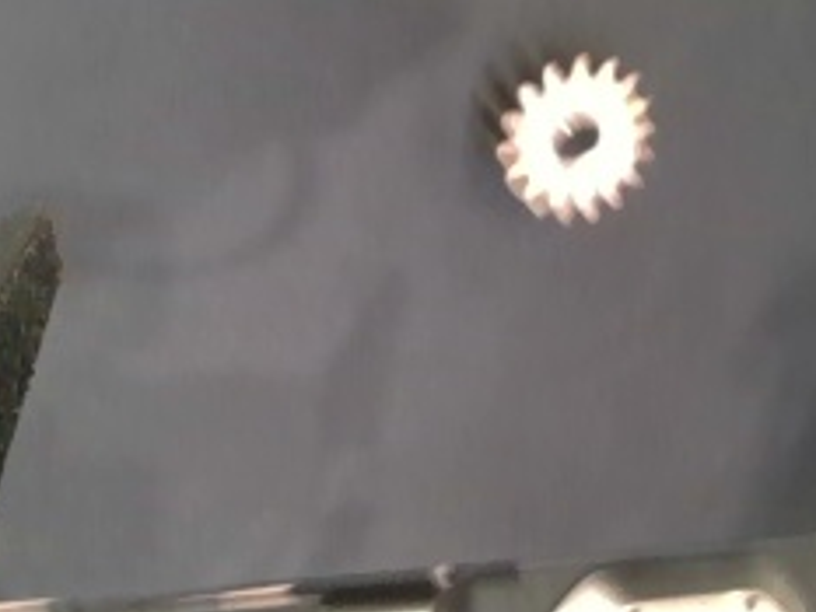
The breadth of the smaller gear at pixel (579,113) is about 4 cm.
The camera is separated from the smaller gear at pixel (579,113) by 30 cm.
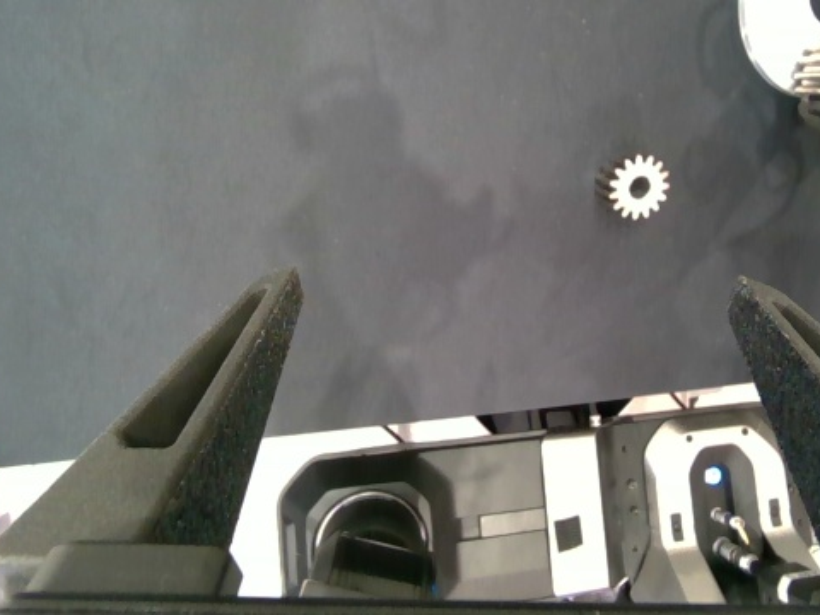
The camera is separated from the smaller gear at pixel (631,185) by 37 cm.
